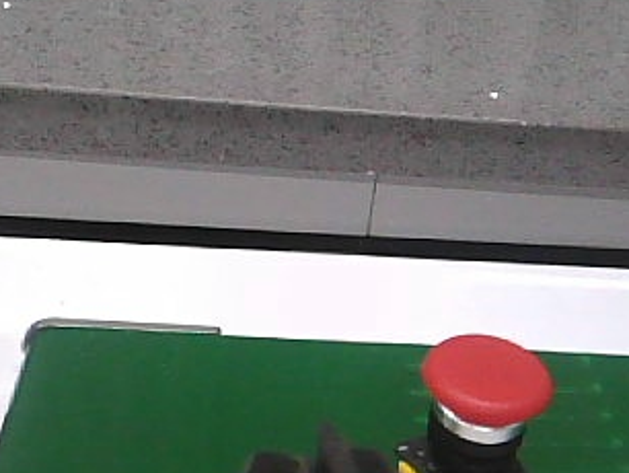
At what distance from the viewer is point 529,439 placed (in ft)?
1.26

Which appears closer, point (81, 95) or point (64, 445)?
point (64, 445)

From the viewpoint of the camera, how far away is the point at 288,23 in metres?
0.65

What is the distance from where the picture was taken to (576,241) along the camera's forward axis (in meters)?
0.61

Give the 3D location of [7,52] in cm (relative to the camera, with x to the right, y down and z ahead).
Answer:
(-17.2, -10.2, 57.1)

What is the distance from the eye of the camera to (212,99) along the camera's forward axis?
1.793 feet

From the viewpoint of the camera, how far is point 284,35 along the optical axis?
24.67 inches

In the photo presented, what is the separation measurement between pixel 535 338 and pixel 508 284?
0.05m

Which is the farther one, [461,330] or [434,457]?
[461,330]

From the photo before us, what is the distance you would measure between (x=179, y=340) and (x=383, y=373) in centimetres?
8.5

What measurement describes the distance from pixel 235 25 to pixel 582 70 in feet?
0.70

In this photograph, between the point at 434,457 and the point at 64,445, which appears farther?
the point at 64,445

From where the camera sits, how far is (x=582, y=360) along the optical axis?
42.7 centimetres

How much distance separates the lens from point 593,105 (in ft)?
1.91

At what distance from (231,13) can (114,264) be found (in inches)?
7.27

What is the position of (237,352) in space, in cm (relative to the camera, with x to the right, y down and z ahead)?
(-3.2, 4.8, 41.1)

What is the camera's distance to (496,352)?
0.31 m

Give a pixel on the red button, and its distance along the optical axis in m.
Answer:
[486,445], 0.305 m
